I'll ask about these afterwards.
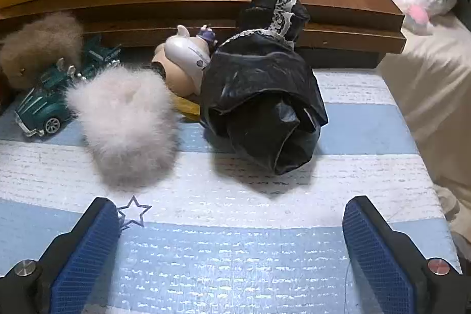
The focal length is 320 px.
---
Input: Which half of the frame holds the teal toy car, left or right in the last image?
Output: left
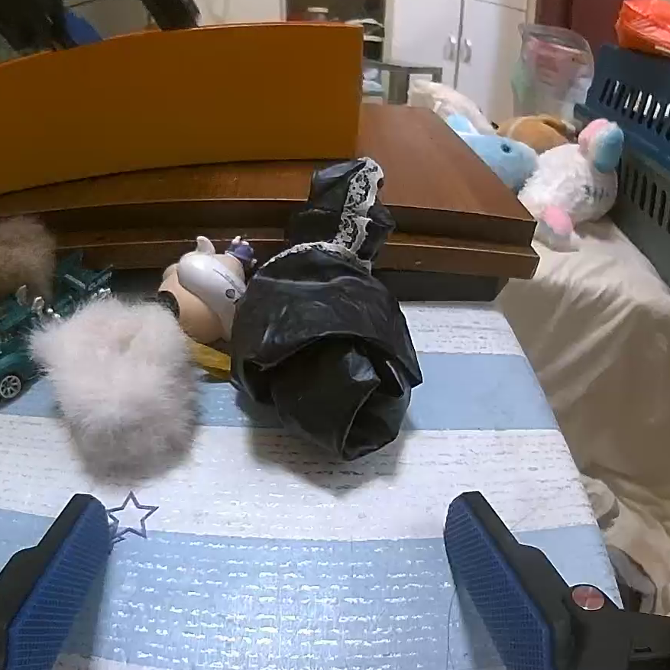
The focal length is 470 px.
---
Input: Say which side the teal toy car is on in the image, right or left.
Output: left
